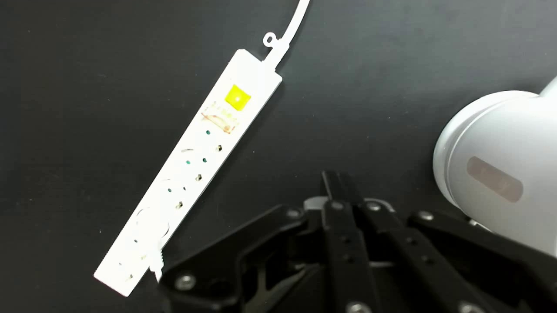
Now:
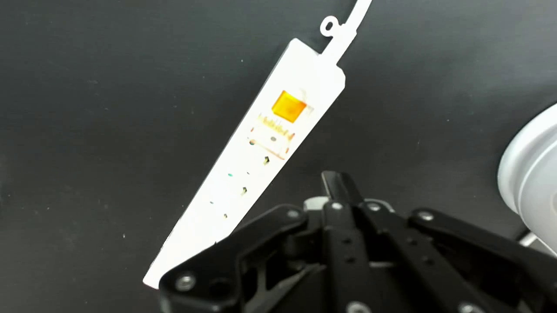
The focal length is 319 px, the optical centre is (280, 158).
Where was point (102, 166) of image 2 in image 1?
[92, 155]
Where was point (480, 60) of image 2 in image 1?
[408, 69]
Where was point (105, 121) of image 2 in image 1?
[104, 111]
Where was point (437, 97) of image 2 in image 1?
[378, 98]
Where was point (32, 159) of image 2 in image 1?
[28, 147]
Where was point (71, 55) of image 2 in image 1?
[86, 52]
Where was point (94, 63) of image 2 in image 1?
[104, 59]
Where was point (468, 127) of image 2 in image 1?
[405, 123]
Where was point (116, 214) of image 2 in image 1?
[97, 205]
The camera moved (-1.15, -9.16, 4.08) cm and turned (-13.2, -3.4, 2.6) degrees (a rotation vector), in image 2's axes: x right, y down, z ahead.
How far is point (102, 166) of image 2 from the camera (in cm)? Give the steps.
Same point in image 1: (92, 155)
Lens distortion: small
Corrected for the turn = (92, 155) rotated by (13.2, 3.4, -2.6) degrees = (111, 90)
Parallax in y = 90 - 166 = -76 px
Pixels from centre = 90 - 158 = -68 px
Depth = (focal length * move down - pixels from centre * move ahead) / parallax = (319 * (-9.16) - (-68) * 4.08) / (-76) = (-2922.04 - (-277.44)) / (-76) = -2644.6 / (-76) = 34.8 cm
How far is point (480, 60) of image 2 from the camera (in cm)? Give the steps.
Same point in image 1: (408, 69)
Lens distortion: small
Corrected for the turn = (408, 69) rotated by (13.2, 3.4, -2.6) degrees = (439, -28)
Parallax in y = -28 - 60 = -88 px
Pixels from centre = -28 - 158 = -186 px
Depth = (focal length * move down - pixels from centre * move ahead) / parallax = (319 * (-9.16) - (-186) * 4.08) / (-88) = (-2922.04 - (-758.88)) / (-88) = -2163.16 / (-88) = 24.6 cm
